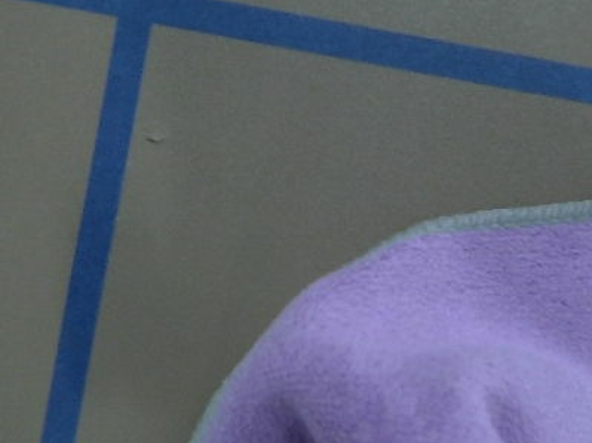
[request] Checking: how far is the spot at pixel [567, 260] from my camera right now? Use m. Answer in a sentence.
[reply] The distance from the camera to the spot at pixel [567, 260] is 0.193 m.
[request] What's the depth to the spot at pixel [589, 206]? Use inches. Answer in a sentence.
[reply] The camera is separated from the spot at pixel [589, 206] by 7.6 in.
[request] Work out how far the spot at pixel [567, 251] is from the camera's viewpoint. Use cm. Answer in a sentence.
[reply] The spot at pixel [567, 251] sits 19.3 cm from the camera.
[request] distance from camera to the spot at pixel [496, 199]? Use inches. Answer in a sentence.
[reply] Along the camera's viewing axis, the spot at pixel [496, 199] is 7.7 in out.
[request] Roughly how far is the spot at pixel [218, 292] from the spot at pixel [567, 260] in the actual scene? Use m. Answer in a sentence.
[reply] Between the spot at pixel [218, 292] and the spot at pixel [567, 260], the distance is 0.101 m.
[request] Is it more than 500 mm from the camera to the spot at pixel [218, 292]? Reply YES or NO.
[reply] NO
